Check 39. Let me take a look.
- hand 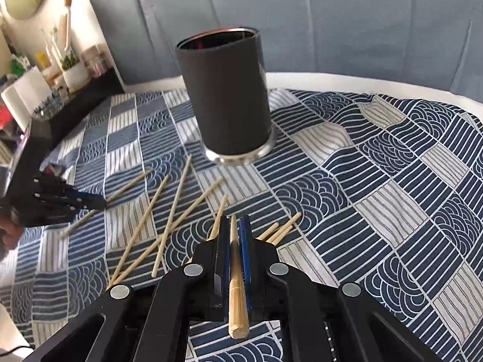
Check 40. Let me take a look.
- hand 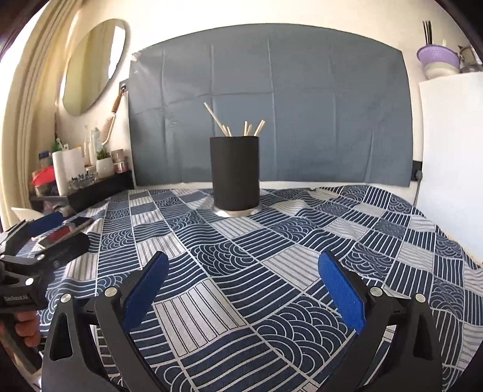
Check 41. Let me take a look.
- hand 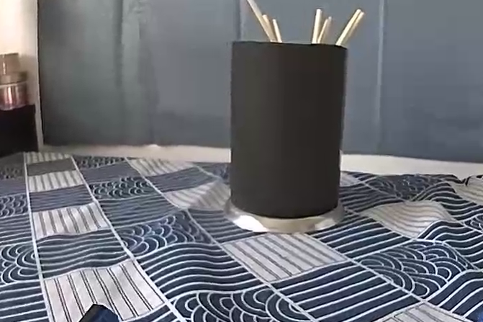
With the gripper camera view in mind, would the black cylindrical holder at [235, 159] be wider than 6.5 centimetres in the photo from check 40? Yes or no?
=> yes
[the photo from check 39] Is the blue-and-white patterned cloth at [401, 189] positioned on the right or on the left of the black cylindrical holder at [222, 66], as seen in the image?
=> right
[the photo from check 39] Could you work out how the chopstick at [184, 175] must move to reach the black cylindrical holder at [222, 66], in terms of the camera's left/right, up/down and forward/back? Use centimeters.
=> right 5.6, up 12.0, back 8.7
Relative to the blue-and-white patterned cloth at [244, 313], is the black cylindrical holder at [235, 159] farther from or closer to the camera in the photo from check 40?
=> farther
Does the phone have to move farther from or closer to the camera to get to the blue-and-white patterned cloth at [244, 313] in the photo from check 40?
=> closer
